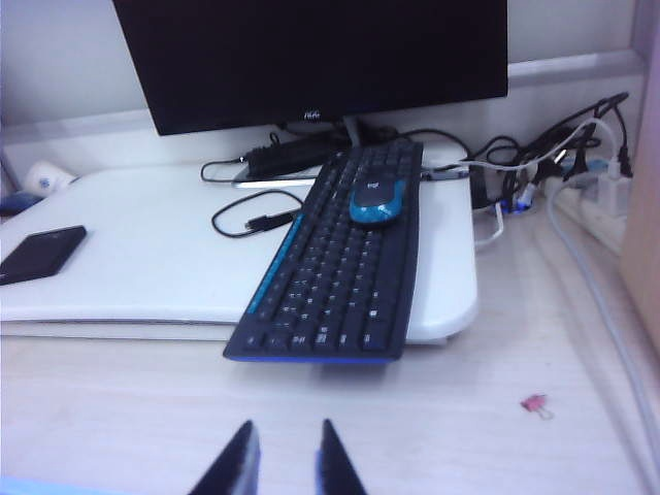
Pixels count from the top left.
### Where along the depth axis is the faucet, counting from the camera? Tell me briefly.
I'd need a view that shows the faucet, and this one doesn't.

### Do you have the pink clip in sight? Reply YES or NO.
YES

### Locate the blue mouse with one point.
[377, 201]

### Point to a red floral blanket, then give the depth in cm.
I can't see the red floral blanket here.

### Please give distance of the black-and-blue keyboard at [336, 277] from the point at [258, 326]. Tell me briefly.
roughly 8.4 cm

